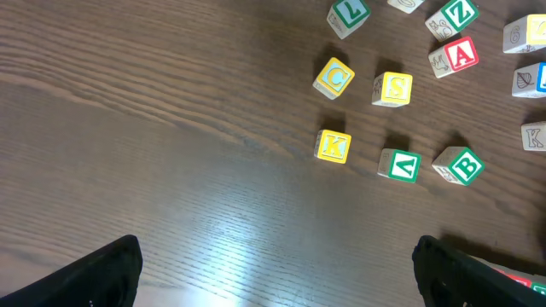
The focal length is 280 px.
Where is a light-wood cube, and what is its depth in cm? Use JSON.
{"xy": [454, 58], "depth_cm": 28.2}
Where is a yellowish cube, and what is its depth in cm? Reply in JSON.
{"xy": [333, 145], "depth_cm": 28.6}
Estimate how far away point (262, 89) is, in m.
0.313
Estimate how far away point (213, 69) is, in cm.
31.2
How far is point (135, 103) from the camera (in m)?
0.314
